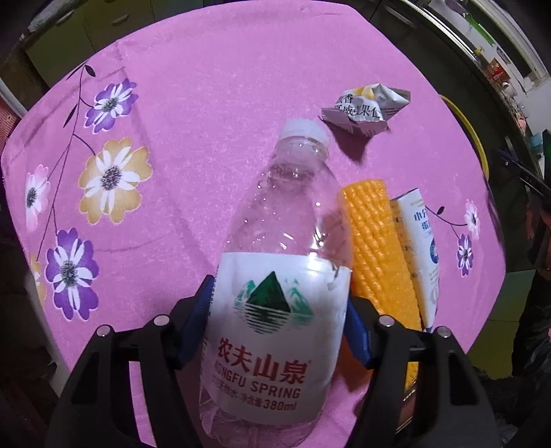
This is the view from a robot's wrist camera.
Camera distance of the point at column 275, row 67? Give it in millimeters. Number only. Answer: 163
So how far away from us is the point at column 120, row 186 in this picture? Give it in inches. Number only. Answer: 4.9
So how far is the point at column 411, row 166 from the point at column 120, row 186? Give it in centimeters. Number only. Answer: 25.4
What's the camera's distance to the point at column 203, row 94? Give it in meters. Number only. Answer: 0.146
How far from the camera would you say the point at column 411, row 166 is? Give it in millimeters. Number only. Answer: 170
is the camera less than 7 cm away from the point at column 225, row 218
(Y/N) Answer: N
